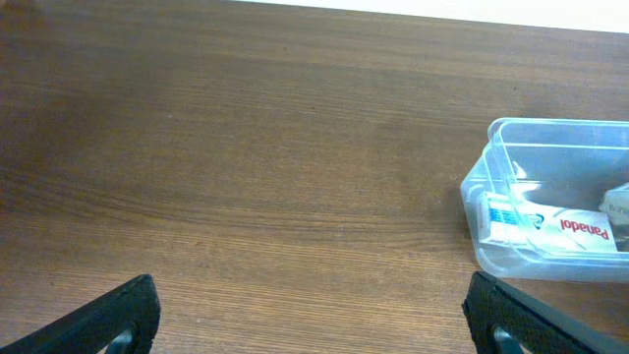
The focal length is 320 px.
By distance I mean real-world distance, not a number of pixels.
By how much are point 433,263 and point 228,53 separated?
402mm

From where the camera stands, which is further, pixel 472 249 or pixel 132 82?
pixel 132 82

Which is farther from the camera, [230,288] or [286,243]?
[286,243]

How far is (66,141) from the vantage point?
0.382 m

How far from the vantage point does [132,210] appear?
0.339 meters

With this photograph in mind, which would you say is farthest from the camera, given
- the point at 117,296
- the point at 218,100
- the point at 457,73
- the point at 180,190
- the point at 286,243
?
the point at 457,73

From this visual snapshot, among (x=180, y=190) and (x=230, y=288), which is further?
(x=180, y=190)

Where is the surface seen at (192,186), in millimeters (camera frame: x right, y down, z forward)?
(-139, 10, 357)

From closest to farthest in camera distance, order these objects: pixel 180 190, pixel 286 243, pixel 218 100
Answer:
pixel 286 243
pixel 180 190
pixel 218 100

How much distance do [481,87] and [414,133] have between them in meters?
0.147

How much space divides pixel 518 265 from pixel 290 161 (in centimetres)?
26.1

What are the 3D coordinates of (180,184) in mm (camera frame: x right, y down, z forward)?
(-152, 7, 358)

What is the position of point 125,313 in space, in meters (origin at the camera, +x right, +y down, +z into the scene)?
(-0.048, 0.034, 0.079)

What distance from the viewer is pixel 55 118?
39.9 centimetres

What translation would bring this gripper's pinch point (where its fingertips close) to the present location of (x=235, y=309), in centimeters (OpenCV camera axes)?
(-7.3, 8.8, 19.8)

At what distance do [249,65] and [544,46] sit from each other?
19.02 inches

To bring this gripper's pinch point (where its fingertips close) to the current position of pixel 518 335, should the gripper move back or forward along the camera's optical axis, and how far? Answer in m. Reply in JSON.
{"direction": "back", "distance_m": 0.023}

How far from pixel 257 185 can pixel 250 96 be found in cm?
14.0

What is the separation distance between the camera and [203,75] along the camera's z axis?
17.76 inches

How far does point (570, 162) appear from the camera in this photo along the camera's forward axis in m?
0.349

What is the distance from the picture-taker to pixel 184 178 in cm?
36.2

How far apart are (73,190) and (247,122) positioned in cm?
20.8

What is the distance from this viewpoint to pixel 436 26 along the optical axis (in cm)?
53.9

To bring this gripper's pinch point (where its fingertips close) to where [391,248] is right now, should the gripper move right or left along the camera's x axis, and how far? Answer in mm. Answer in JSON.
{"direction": "right", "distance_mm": 80}

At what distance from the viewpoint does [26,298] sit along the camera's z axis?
0.290m

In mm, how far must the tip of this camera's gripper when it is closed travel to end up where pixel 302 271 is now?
227

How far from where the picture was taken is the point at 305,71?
464 mm
